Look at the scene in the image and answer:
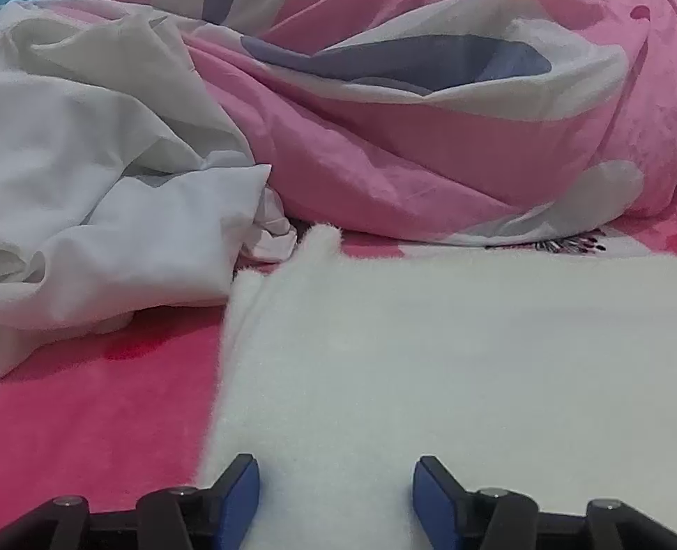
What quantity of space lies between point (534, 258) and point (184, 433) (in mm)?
244

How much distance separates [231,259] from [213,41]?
208 mm

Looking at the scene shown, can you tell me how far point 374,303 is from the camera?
0.263m

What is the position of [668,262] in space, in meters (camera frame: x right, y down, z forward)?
(0.252, -0.018, 0.342)

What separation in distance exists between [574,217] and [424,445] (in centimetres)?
34.2

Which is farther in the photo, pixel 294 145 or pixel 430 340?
pixel 294 145

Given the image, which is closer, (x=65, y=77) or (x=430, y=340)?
(x=430, y=340)

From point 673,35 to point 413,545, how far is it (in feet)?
2.429

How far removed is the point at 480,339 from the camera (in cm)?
23.3

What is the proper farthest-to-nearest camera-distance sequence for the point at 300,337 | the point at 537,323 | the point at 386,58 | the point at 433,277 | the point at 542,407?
1. the point at 386,58
2. the point at 433,277
3. the point at 537,323
4. the point at 300,337
5. the point at 542,407

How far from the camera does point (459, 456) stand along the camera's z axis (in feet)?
0.536

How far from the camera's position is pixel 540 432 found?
175mm

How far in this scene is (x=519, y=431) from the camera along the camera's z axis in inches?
6.92

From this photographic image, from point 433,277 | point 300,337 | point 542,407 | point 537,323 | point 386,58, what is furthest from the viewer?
point 386,58

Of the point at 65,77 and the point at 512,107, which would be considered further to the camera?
the point at 512,107

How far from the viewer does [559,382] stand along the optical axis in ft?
0.665

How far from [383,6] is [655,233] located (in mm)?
359

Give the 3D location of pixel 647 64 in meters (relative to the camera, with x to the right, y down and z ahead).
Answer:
(0.346, -0.253, 0.483)

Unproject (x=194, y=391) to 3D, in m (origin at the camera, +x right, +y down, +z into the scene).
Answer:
(-0.068, 0.054, 0.234)

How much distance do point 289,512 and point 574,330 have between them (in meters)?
0.177

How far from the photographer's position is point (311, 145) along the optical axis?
381mm

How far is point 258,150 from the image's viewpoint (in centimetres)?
37.5

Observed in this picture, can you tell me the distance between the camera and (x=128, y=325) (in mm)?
284
